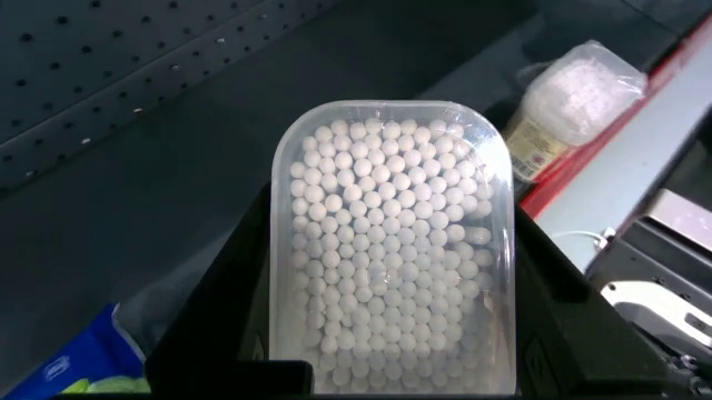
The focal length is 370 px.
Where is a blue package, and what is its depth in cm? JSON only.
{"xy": [78, 367], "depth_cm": 21.7}
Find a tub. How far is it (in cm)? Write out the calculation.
Position in the image: (573, 95)
Opposite edges: (538, 76), (592, 139)
Size in pixels = √((592 - 538)² + (139 - 76)²) = 83 px
Physical size ≈ 6.0 cm
Depth = focal length × physical size / size in pixels = 370 × 6.0 / 83 = 26.7 cm
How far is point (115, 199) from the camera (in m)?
0.303
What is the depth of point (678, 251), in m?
0.448
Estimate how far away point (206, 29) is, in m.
0.318
